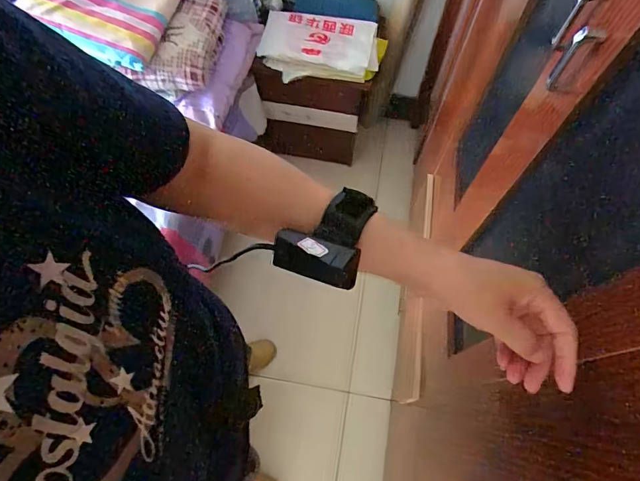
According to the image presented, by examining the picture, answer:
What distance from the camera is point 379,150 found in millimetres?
1524

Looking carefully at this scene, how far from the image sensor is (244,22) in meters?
1.154

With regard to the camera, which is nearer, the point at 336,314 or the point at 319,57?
the point at 319,57

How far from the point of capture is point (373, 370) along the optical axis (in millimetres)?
1318

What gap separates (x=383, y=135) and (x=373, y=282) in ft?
1.897

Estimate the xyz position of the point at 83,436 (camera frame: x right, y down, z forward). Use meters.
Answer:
(-0.120, 0.099, 0.217)

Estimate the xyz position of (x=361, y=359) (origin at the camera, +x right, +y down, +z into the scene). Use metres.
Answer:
(0.136, 0.384, 1.326)

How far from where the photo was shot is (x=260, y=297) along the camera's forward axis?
1362mm

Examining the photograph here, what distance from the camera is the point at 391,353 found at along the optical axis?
1.298 m

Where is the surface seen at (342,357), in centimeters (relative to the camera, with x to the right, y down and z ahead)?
(7.5, 38.3, 134.5)

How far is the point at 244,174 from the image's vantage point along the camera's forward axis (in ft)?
1.168

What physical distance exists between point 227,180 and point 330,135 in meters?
1.163

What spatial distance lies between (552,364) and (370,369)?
1.061 metres

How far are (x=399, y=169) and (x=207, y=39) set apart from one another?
82.8cm

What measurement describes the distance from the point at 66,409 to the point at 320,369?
1206 millimetres

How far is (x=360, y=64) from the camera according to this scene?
1124 millimetres

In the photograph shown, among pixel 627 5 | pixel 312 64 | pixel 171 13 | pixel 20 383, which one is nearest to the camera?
pixel 20 383

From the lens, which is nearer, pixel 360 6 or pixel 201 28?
pixel 201 28

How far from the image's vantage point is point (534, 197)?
0.544m

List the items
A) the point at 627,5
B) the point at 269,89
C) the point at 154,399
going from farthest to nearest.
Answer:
the point at 269,89 > the point at 627,5 > the point at 154,399

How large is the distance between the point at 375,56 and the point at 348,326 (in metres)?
0.856

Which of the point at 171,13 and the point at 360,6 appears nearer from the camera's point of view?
the point at 171,13

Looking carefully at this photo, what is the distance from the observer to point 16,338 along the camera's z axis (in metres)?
0.194
